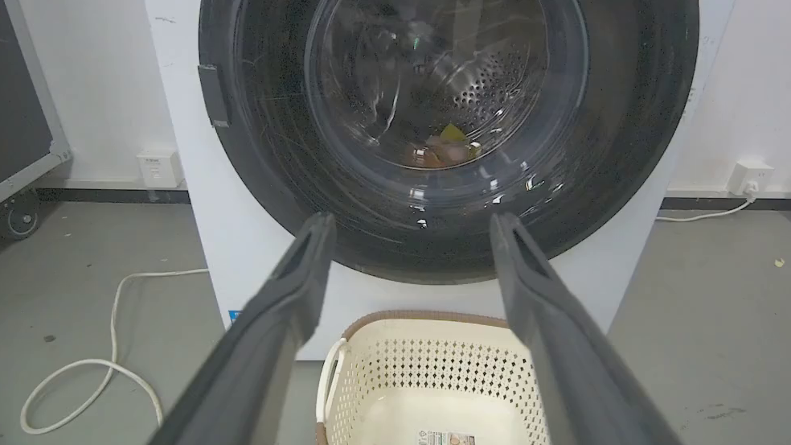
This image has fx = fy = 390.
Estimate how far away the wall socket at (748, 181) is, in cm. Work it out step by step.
Physical span ≈ 11.4 cm
Opposite edges: (743, 195), (758, 159)
Span in pixels = √((758 − 743)² + (195 − 159)²) = 39 px
Depth = focal length × physical span / span in pixels = 390 × 11.4 / 39 = 114.0 cm
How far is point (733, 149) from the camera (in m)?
1.097
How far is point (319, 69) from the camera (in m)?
0.435
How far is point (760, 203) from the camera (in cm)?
118.9
